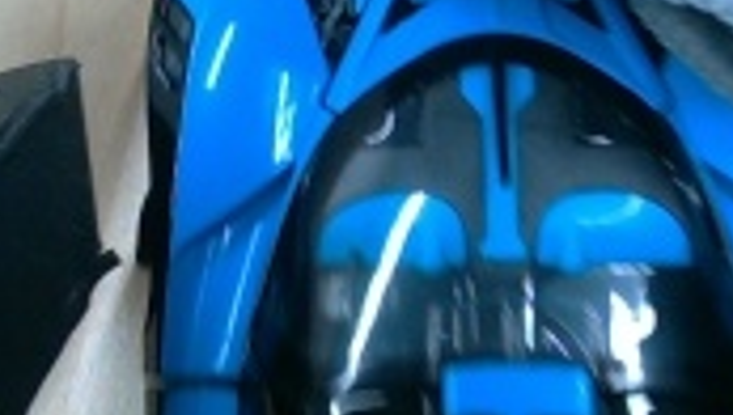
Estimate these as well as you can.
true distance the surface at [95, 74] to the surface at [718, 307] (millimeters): 77
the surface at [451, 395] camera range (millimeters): 74
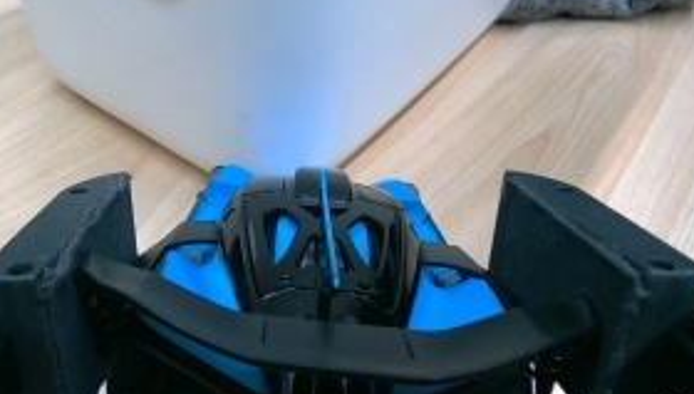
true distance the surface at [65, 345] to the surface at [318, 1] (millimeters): 129
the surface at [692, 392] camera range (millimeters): 75
